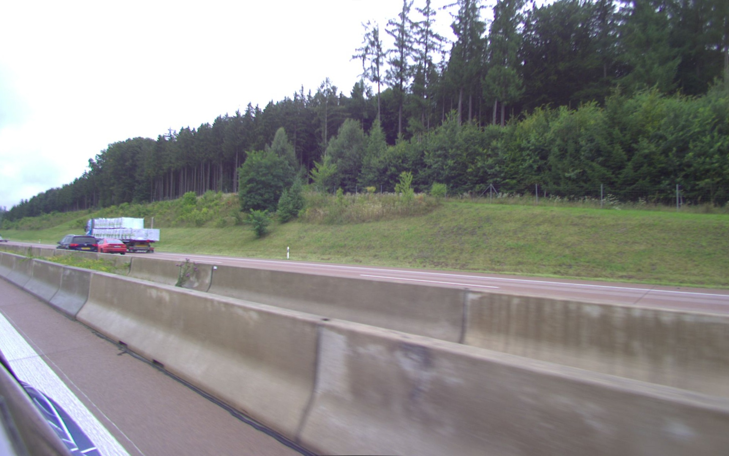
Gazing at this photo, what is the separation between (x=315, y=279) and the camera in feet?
45.5

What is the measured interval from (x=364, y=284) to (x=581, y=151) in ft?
97.7

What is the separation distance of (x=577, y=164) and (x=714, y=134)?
8.84 meters

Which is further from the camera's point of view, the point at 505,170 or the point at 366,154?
the point at 366,154

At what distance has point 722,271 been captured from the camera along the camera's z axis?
17.6 metres

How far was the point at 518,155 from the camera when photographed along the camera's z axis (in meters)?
37.6

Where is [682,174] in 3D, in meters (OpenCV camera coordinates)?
(24.02, -3.76, 28.12)

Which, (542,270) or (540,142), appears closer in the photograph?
(542,270)

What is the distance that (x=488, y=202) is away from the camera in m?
37.0

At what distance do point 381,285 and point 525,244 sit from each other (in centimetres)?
1701

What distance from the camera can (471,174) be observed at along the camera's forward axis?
41322 millimetres

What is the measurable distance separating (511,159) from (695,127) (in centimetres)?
1416

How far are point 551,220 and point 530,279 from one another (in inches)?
542

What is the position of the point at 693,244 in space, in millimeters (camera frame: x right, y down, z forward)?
(17681, 906, 19983)

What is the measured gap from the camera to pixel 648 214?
24.7 metres

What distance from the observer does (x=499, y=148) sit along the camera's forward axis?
4060 cm

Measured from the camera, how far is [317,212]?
47662 mm

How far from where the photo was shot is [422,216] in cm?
3645

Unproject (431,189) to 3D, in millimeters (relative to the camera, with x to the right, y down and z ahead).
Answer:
(7368, -3621, 38449)

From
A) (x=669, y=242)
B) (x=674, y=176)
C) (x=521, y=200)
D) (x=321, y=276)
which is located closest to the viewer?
(x=321, y=276)

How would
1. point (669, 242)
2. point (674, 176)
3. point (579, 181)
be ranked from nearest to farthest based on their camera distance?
point (669, 242) → point (674, 176) → point (579, 181)

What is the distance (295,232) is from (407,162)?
54.9 ft
